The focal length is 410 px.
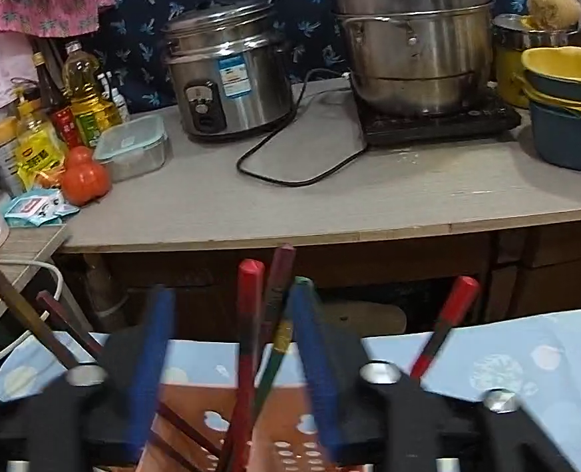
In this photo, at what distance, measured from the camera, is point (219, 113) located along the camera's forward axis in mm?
741

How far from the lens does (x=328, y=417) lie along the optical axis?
3.02 inches

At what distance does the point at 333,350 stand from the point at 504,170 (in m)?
0.56

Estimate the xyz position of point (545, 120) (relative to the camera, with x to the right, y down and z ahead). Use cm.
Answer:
(37.6, -15.2, 50.0)

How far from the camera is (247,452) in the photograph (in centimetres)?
20.8

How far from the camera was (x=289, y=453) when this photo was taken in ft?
0.83

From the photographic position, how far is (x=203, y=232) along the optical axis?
0.56 metres

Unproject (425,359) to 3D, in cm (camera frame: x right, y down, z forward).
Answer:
(6.3, 5.7, 17.8)

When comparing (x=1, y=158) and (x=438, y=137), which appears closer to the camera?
(x=438, y=137)

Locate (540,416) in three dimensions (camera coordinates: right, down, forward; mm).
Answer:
(218, 157, 282)

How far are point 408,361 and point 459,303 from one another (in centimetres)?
22.1

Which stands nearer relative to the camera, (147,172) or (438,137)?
(438,137)

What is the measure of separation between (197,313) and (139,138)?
0.37 m

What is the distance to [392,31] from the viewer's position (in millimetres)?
546

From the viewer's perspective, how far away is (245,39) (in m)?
0.69

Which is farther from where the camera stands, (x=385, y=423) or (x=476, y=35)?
(x=476, y=35)

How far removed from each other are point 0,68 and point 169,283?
0.71 meters

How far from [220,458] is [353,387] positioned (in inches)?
7.19

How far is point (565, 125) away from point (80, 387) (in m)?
0.61

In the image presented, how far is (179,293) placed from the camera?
0.78 meters

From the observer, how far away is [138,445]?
0.219ft

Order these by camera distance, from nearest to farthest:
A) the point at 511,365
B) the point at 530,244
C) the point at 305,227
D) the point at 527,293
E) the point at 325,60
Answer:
the point at 511,365, the point at 305,227, the point at 530,244, the point at 527,293, the point at 325,60

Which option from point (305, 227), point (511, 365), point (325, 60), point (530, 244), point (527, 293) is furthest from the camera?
point (325, 60)
